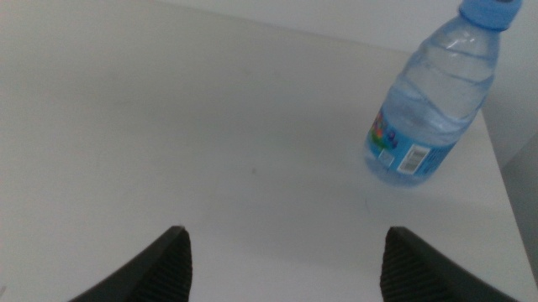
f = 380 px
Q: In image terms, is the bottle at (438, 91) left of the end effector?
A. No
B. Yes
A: A. No
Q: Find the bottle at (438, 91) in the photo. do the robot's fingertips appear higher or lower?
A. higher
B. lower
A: B. lower
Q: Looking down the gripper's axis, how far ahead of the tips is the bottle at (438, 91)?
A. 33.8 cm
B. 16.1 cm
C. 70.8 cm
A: B. 16.1 cm
